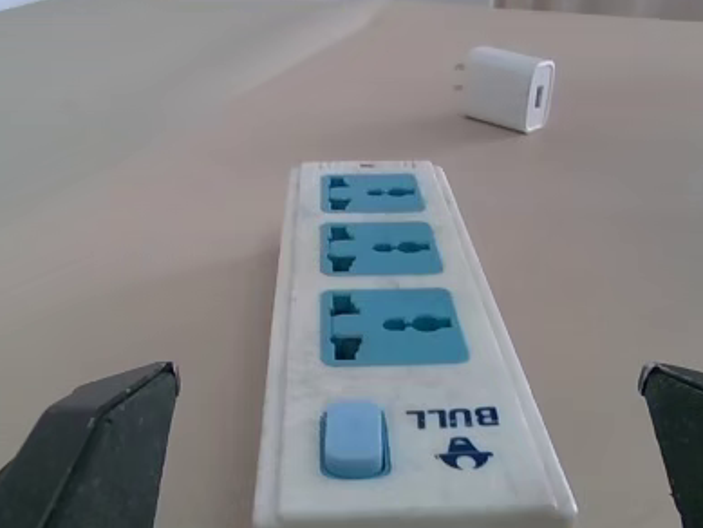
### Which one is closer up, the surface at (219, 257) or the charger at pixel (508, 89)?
surface at (219, 257)

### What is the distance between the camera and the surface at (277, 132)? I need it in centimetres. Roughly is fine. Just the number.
41

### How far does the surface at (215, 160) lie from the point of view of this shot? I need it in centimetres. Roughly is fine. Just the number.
37

